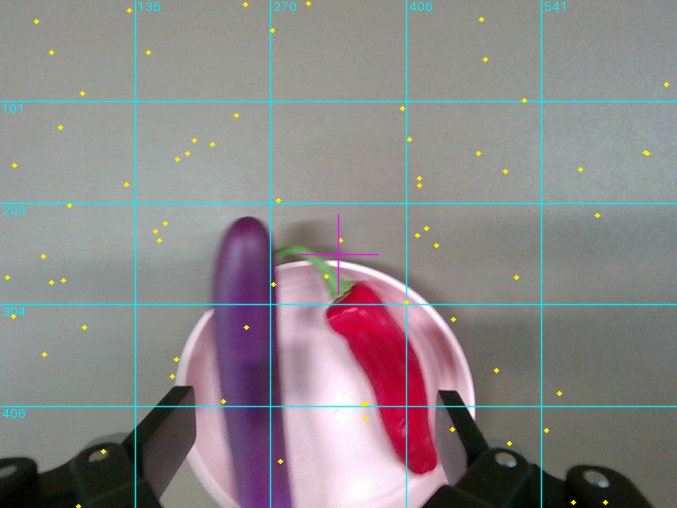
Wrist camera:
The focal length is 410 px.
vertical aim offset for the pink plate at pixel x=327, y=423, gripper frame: down by 67 mm
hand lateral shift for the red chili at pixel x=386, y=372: right by 37 mm
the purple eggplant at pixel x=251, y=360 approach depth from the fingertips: 68 mm
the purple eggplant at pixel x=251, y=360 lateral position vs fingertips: left by 41 mm
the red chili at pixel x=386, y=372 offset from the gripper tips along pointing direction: 82 mm
